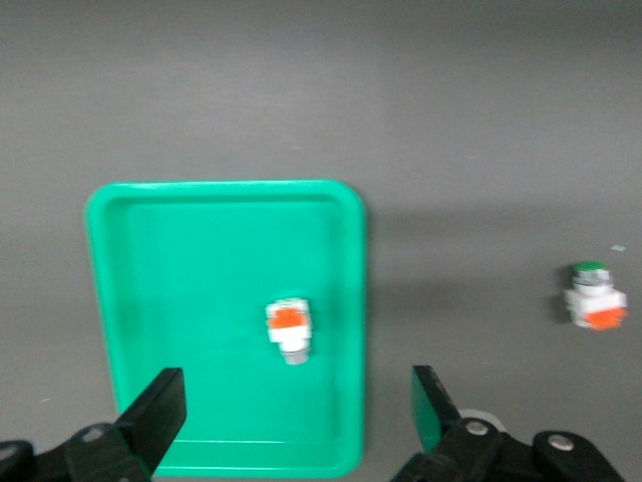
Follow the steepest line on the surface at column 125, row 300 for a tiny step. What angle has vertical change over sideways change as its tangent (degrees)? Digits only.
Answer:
67
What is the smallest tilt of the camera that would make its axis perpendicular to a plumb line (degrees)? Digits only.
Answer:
77
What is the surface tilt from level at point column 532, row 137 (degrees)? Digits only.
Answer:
0
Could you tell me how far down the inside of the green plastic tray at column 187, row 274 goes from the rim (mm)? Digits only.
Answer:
28
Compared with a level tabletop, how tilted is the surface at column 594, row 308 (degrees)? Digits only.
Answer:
4
